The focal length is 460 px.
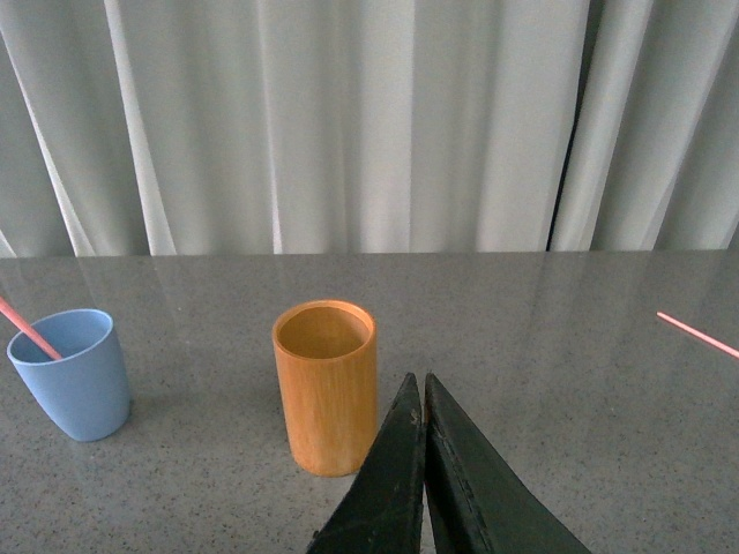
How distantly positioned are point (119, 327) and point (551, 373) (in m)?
0.52

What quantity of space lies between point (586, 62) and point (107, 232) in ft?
2.48

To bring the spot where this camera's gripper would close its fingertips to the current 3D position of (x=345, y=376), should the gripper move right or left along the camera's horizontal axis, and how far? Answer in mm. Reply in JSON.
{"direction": "left", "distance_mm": 25}

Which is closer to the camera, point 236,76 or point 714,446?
point 714,446

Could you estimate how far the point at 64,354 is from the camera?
41.6 centimetres

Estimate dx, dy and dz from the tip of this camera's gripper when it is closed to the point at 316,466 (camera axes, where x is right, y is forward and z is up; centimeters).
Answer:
(-5.2, 28.0, -13.0)

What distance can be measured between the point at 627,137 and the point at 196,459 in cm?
71.6

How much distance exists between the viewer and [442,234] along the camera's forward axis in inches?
29.21

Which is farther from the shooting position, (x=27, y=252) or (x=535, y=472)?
(x=27, y=252)

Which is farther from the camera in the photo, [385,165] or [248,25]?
[385,165]

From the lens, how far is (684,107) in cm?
64.3

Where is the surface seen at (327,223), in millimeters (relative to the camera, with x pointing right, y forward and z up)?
(-68, 726, 94)

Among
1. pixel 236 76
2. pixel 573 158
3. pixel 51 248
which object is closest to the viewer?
pixel 236 76

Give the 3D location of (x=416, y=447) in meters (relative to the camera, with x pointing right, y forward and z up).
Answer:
(0.008, 0.075, -0.027)

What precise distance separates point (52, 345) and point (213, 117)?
38.5 cm

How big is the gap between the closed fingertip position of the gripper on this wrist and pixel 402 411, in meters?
0.02

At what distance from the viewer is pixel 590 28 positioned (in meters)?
0.62

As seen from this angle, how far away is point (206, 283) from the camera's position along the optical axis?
0.66 metres

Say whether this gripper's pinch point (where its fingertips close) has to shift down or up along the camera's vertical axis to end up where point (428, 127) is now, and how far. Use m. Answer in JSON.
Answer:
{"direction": "up", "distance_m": 0.240}

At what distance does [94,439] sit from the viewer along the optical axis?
0.41 meters

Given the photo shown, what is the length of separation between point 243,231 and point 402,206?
266 mm

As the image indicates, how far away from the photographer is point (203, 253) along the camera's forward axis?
0.75 m

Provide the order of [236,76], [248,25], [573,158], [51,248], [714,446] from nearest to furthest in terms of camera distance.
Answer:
[714,446] < [248,25] < [236,76] < [573,158] < [51,248]

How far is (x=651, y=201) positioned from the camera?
2.350ft

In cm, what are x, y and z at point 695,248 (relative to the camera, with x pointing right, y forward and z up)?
(54.5, 76.3, 5.7)

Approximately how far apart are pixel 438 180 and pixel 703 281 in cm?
41.6

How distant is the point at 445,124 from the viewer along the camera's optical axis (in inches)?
25.61
